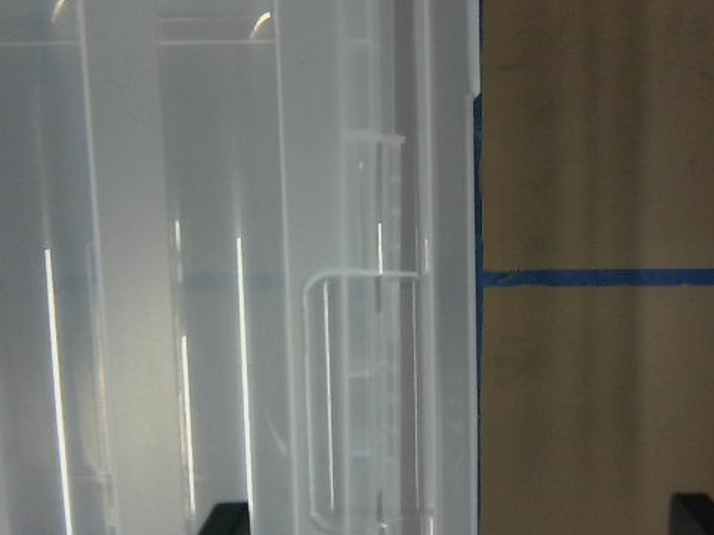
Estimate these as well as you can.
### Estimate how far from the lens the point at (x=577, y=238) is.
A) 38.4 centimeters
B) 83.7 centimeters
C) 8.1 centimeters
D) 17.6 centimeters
A)

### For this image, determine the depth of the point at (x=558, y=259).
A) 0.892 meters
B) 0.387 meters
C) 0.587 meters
B)

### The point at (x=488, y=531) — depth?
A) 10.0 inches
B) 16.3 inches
B)

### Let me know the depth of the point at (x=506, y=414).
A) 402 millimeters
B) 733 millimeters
A)

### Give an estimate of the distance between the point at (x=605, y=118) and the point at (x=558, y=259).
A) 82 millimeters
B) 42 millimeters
A)

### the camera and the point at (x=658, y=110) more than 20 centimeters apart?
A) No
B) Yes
B)

